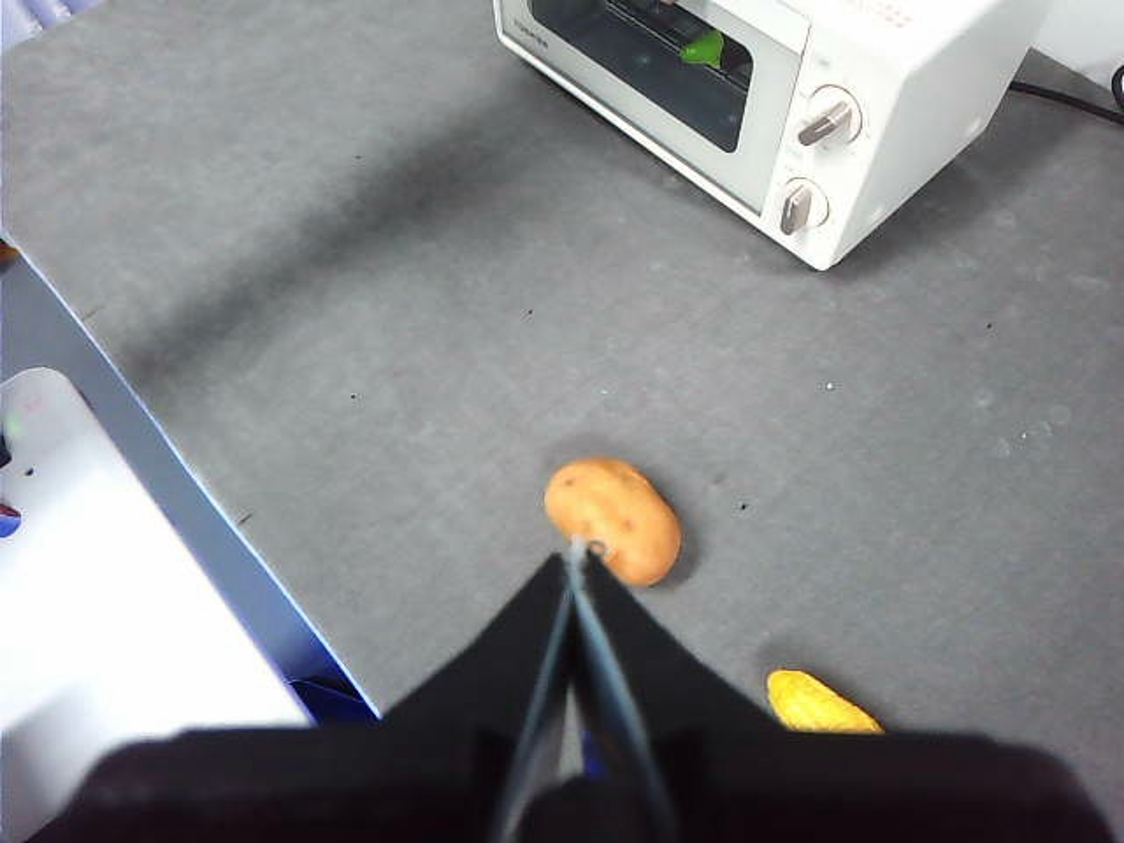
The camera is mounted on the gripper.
I want to know how far the potato located at (599, 499) is from the camera. Roughly is fine.
=> Around 47 cm.
real length of the potato located at (599, 499)? Roughly is fine.
=> Around 9 cm.
